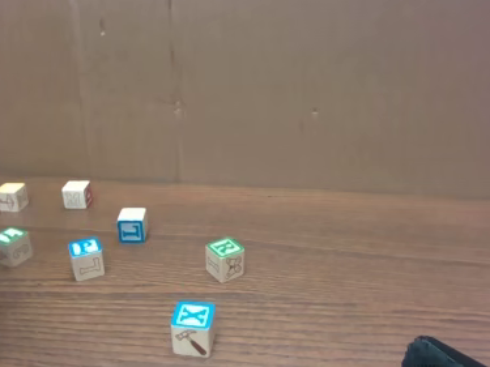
[request] How far are the fingers' ends from the blue X-faced cube located at (133, 214) (cm)? Digits only.
[reply] 40.6
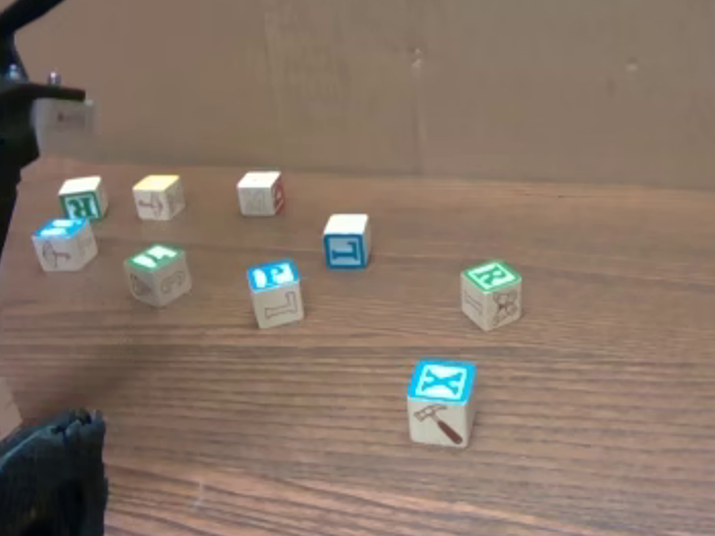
[request] How far are the fingers' ends from the cream cube located at (159, 278) (cm)? Digits only.
[reply] 41.1
